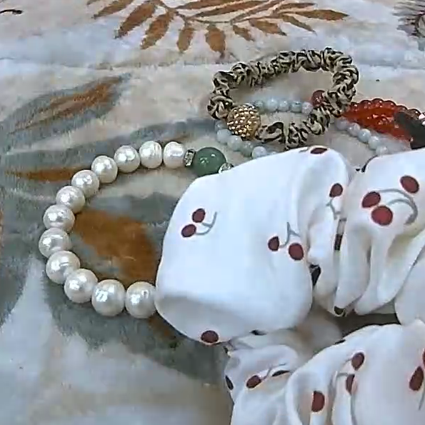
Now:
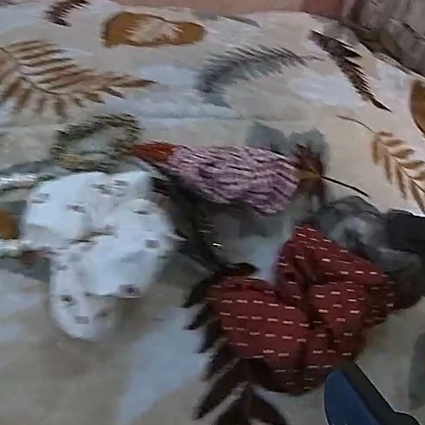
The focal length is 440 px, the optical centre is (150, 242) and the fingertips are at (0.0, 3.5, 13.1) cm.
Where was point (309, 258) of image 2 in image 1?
out of view
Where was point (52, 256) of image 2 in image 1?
[232, 347]
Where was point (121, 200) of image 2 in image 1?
[410, 227]
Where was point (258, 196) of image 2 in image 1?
out of view
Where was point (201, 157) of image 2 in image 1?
out of view
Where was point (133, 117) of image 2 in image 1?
[343, 55]
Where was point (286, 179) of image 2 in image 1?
out of view
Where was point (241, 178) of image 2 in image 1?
out of view
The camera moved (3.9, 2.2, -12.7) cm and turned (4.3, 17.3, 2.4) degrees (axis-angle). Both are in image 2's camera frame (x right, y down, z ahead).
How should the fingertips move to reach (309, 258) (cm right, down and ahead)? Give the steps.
Same point in image 1: out of view, so can't triangulate
Estimated depth ≈ 21.3 cm
Right of the camera ≈ 8.1 cm
Down from the camera ≈ 0.8 cm
Offset = (right, down, depth) - fingertips = (8.1, 0.8, 21.3) - (0.0, 3.5, 13.1) = (8.1, -2.7, 8.2) cm
Between the fingers? no
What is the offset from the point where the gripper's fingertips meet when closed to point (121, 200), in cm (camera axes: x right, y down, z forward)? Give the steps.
Same point in image 1: (410, 227)
Lens distortion: too large to triangulate
Estimated depth ≈ 20.3 cm
Right of the camera = (x - centre x) · depth / focal length = (121 - 150) · 20.3 / 440 = -1.3 cm
Down from the camera = (y - centre y) · depth / focal length = (200 - 242) · 20.3 / 440 = -1.9 cm
Offset = (right, down, depth) - fingertips = (-1.3, -1.9, 20.3) - (0.0, 3.5, 13.1) = (-1.3, -5.4, 7.2) cm
Between the fingers? no
